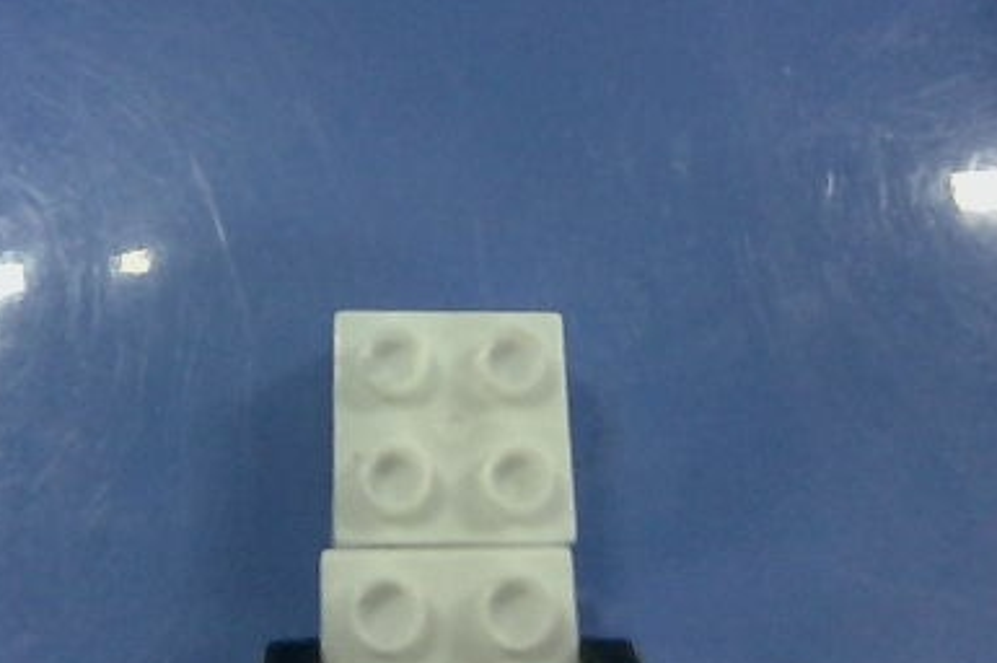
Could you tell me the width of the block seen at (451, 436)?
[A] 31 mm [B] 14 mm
[A]
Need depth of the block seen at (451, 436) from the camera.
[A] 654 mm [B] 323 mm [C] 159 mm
[C]
